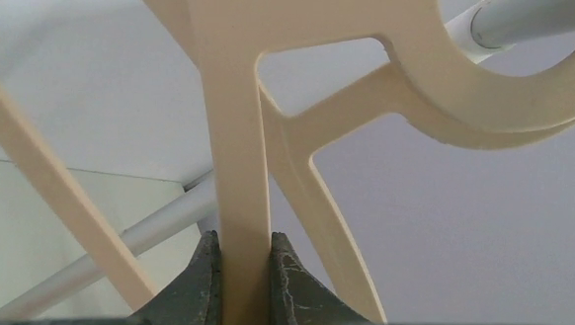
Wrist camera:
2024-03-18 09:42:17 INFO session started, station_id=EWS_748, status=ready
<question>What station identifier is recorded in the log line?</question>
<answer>The recorded station identifier is EWS_748.</answer>
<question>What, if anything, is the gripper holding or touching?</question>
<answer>A beige, hanger-like piece</answer>
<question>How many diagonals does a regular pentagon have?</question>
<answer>A regular pentagon has five diagonals.</answer>
<question>How far away from the viewer does pixel column 336, row 18 sit? Roughly is fine.</question>
<answer>5 inches</answer>
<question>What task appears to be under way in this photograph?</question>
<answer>Handling a hanger-like item at a bar</answer>
<question>Depth estimate for pixel column 194, row 219, please. Roughly is fine.</question>
<answer>12 inches</answer>
<question>In this photo, does pixel column 180, row 140 lie less than 10 inches from the point the shot was taken from? Return a boolean.</question>
<answer>false</answer>
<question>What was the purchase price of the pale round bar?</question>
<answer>The photograph does not show what the bar cost, so its price cannot be determined.</answer>
<question>Compute the depth of pixel column 459, row 205 in camera coordinates. Roughly is fine.</question>
<answer>29 inches</answer>
